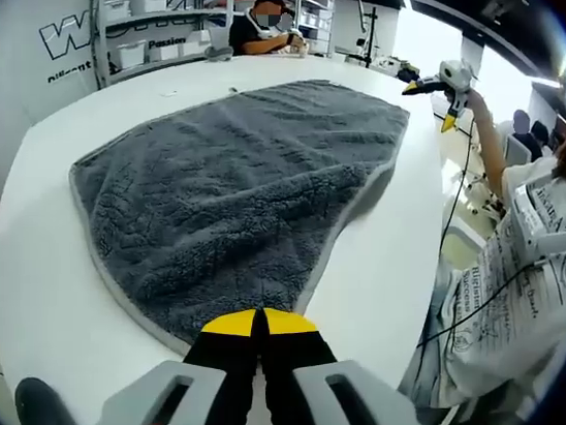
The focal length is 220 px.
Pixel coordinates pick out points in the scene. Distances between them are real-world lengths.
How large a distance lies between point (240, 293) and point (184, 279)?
0.036 meters

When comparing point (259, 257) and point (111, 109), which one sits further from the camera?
point (111, 109)

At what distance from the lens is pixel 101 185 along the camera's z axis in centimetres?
16.8

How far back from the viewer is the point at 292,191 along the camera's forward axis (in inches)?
6.97

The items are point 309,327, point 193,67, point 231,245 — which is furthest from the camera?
point 193,67

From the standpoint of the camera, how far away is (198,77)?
0.564m

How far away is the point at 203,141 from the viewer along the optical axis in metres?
0.242

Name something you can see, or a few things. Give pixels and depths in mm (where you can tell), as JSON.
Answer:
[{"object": "white table", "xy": [46, 270]}, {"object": "seated person", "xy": [265, 26], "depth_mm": 1147}, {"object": "grey fluffy towel", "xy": [232, 187], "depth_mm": 186}, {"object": "white printed shirt", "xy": [532, 270]}]

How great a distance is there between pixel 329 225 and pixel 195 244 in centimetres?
10.2

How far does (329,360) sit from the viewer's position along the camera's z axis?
2.51 inches

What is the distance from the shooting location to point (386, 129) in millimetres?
353

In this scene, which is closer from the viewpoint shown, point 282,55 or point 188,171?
point 188,171

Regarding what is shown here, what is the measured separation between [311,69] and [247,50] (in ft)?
2.437

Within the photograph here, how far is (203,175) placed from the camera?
0.637ft

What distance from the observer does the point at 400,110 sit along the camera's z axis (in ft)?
1.609

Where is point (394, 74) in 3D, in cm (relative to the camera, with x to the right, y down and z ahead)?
(180.4, -213.4, 260.4)

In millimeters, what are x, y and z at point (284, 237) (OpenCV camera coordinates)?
(1, 18, 156)

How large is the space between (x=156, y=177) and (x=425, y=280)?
10.44 inches
